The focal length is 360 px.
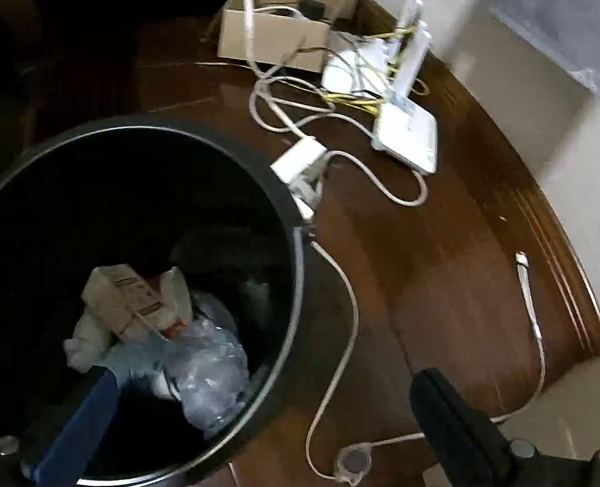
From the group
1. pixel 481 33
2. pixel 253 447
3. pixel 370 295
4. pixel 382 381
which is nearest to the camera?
pixel 253 447

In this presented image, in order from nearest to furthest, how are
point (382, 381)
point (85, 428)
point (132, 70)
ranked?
1. point (85, 428)
2. point (382, 381)
3. point (132, 70)

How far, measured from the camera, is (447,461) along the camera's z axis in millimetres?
79

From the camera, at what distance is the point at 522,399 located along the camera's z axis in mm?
411

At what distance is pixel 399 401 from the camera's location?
1.289 ft

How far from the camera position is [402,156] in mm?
531

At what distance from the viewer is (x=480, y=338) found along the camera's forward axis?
0.45 metres

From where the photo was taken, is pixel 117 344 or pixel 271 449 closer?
pixel 117 344

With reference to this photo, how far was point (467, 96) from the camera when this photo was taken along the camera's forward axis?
592 mm

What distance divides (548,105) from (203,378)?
0.60 meters

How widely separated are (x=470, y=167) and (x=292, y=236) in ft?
1.73

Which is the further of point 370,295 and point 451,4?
point 451,4

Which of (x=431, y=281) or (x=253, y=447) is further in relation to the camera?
(x=431, y=281)

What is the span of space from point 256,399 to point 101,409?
0.08 m

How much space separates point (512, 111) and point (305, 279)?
55.4 centimetres

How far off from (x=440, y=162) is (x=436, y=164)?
0.046ft

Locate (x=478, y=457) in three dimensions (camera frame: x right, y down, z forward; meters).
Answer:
(0.044, 0.049, 0.066)

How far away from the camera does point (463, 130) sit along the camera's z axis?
61.1 centimetres

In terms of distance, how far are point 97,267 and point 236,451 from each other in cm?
22.6

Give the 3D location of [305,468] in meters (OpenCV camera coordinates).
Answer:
(0.012, 0.246, 0.341)

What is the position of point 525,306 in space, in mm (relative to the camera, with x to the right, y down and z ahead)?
(360, 92, 483)

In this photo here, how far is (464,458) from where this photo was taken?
0.07 meters

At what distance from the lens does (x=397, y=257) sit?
1.584 ft
